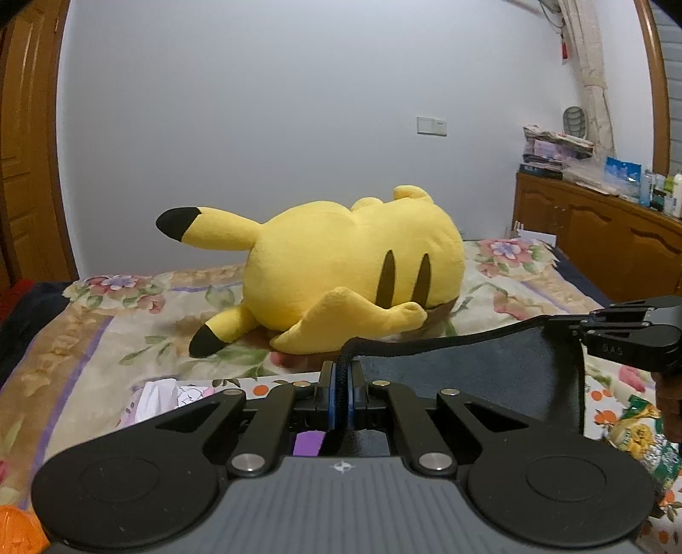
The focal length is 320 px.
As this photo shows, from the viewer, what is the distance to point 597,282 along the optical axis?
1.144 meters

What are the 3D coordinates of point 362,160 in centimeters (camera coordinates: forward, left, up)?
(144.9, -9.0, 65.8)

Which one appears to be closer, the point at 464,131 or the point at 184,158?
the point at 184,158

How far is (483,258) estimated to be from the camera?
33.63 inches

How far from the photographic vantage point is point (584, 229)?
1182 mm

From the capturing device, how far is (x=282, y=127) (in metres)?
1.307

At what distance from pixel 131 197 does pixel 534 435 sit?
5.631 ft

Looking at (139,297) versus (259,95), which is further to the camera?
(259,95)

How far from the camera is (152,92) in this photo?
1068 mm

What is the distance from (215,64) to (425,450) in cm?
163.1

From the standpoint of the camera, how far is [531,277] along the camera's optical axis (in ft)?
2.527

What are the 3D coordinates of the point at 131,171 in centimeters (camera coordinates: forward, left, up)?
(121.0, 104.6, 60.8)

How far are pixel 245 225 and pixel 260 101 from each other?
1.121 meters

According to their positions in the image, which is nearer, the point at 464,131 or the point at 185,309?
the point at 185,309

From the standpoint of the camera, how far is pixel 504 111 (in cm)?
143.0

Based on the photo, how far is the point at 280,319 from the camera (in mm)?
471

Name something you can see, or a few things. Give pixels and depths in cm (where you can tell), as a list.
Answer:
- towel (477,375)
- wooden cabinet (605,247): 106.6 cm
- floral bedspread (106,341): 47.0 cm
- snack bag (640,431)
- tissue pack (166,393): 26.8 cm
- big yellow Pikachu plush (341,277): 46.5 cm

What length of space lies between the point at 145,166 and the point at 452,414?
64.99 inches
